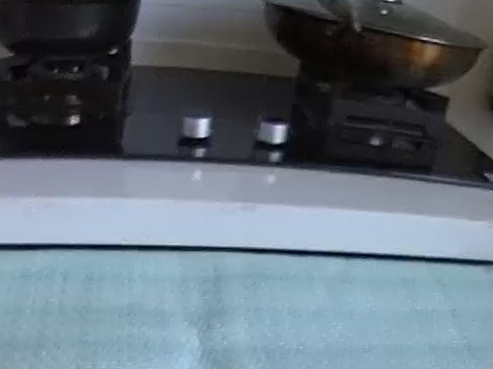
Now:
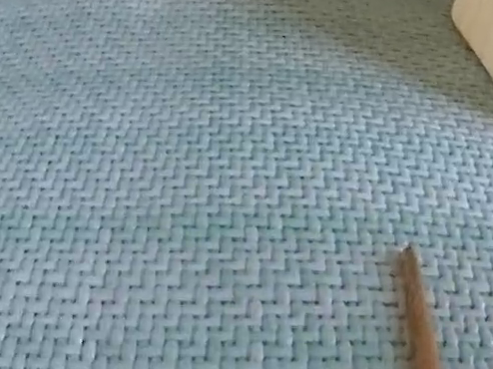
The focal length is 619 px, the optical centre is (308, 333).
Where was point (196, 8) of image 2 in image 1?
out of view
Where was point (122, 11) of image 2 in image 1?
out of view
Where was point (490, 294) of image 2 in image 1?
out of view
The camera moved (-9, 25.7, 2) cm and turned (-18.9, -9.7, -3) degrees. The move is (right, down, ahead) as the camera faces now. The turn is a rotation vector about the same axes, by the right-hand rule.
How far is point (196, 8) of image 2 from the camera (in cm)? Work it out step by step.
Same point in image 1: out of view, so can't triangulate
Depth by eye ~ 26.8 cm
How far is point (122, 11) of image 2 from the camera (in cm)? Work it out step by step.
Same point in image 1: out of view, so can't triangulate
Depth by eye ~ 26.3 cm
